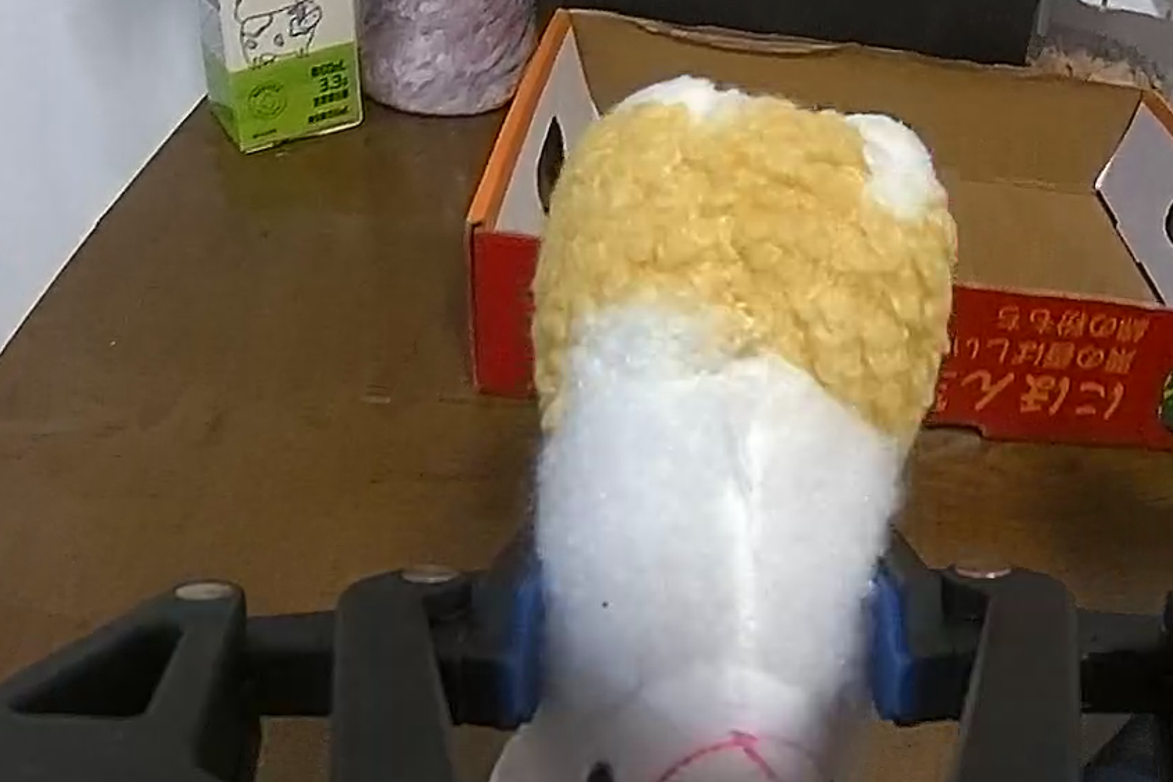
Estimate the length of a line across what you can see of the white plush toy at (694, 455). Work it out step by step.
Real size ~ 4.4 cm
Edges: (543, 442), (900, 474)
Apparent size = sqrt((900 - 543)**2 + (474 - 442)**2) = 358 px
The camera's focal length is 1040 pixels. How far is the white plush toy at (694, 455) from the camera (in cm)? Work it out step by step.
Distance = focal length * real size / apparent size = 1040 * 4.4 / 358 = 12.8 cm
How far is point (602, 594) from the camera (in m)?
0.110
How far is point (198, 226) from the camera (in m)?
0.446
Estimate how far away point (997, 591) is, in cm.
9.9
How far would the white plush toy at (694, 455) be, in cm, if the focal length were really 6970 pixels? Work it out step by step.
Distance = focal length * real size / apparent size = 6970 * 4.4 / 358 = 85.7 cm
